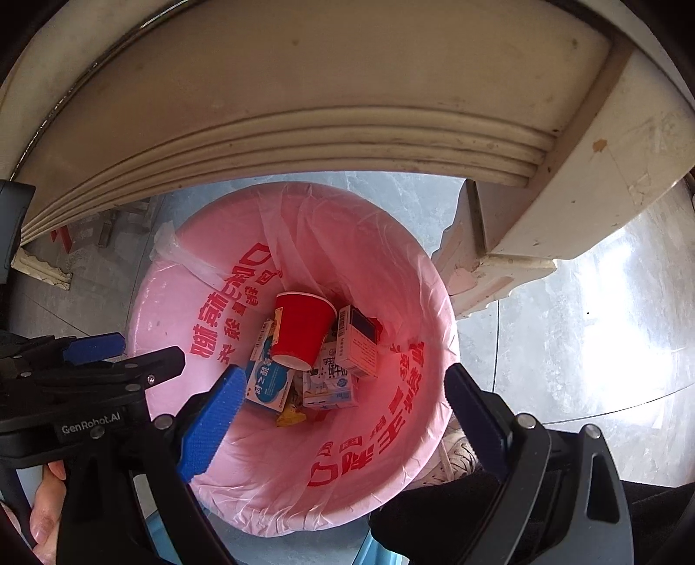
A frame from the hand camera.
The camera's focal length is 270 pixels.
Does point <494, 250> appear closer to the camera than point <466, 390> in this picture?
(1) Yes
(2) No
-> 2
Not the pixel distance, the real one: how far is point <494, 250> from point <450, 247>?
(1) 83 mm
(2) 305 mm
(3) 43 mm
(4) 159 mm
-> 1
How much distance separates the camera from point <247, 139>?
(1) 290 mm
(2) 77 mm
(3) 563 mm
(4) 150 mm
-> 2
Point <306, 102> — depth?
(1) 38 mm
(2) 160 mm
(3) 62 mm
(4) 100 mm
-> 3
